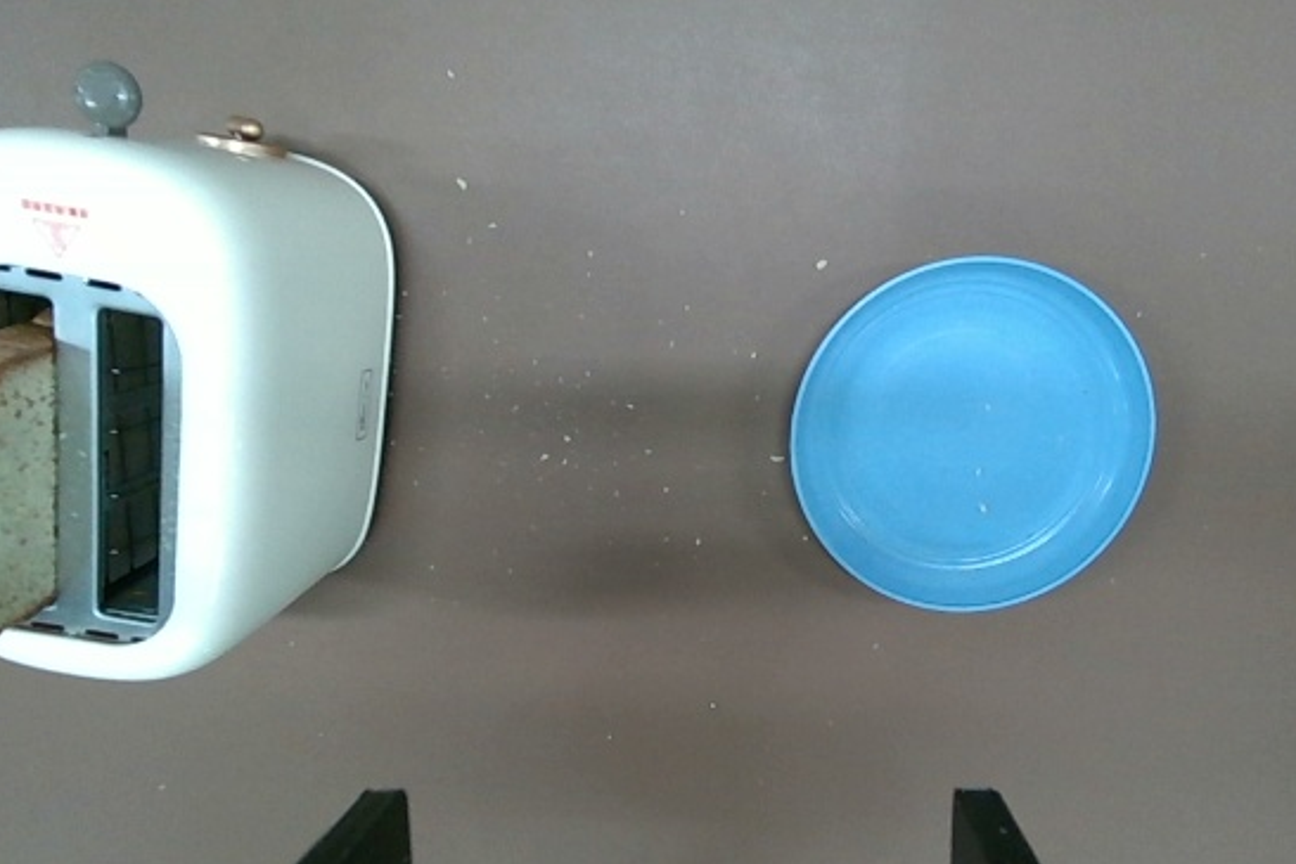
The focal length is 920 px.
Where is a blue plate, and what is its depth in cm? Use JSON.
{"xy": [974, 436], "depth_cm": 51.7}
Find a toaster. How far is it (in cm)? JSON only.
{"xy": [238, 408], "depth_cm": 35.8}
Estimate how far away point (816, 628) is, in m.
0.553
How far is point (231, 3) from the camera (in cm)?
46.2
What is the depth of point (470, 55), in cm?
46.9
